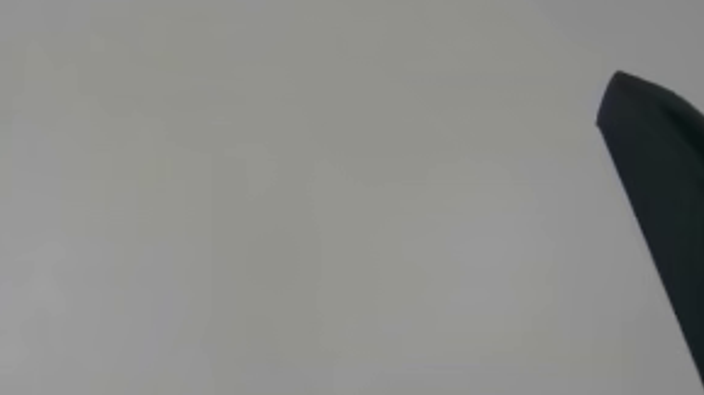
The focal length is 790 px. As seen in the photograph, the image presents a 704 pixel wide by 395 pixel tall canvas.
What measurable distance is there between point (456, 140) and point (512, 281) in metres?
0.069

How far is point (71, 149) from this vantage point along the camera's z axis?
0.299 metres

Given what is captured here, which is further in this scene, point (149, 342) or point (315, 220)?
point (315, 220)

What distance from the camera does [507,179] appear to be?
1.032 feet

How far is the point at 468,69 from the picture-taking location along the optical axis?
1.174ft

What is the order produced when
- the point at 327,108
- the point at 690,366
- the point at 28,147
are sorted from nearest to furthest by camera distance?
1. the point at 690,366
2. the point at 28,147
3. the point at 327,108

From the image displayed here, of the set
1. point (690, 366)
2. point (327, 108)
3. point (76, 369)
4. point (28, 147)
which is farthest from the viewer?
point (327, 108)

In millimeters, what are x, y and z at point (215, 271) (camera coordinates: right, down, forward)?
(-47, 25, 271)

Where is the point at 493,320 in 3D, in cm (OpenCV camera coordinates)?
(4.5, 4.0, 27.2)

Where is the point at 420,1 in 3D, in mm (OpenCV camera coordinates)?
(33, -96, 388)

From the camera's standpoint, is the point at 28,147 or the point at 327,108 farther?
the point at 327,108

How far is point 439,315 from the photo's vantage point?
270 millimetres

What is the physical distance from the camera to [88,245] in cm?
27.1

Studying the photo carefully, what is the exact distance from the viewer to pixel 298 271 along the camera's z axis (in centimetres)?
27.5

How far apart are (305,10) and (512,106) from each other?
0.351ft

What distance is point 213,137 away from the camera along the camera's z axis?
0.313 metres

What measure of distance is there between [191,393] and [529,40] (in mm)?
230

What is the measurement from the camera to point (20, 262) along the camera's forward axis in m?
0.263

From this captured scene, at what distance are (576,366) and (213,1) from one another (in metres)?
0.228

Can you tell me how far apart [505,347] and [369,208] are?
0.068 meters

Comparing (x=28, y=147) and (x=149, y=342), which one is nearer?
(x=149, y=342)

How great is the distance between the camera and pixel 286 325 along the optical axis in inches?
10.25
